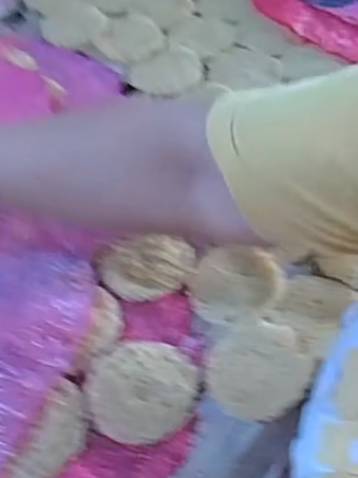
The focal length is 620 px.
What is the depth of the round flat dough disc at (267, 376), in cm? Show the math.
Edges: (205, 369), (315, 369)
Actual size ≈ 8.2 cm
Apparent size = 315 - 205 = 110 px
Distance = focal length * actual size / apparent size = 620 * 8.2 / 110 = 46.2 cm
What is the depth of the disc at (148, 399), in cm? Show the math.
Edges: (83, 388), (198, 388)
Actual size ≈ 8.5 cm
Apparent size = 198 - 83 = 115 px
Distance = focal length * actual size / apparent size = 620 * 8.5 / 115 = 45.8 cm
